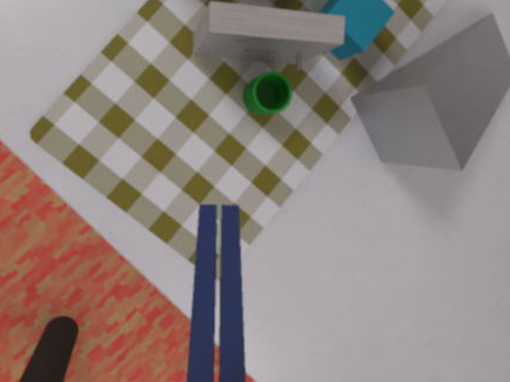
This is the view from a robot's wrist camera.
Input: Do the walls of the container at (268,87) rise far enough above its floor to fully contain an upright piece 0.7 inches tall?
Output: yes
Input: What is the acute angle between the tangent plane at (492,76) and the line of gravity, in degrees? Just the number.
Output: 61
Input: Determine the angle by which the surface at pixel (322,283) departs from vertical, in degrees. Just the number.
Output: 90
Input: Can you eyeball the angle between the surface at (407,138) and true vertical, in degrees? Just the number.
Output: 0
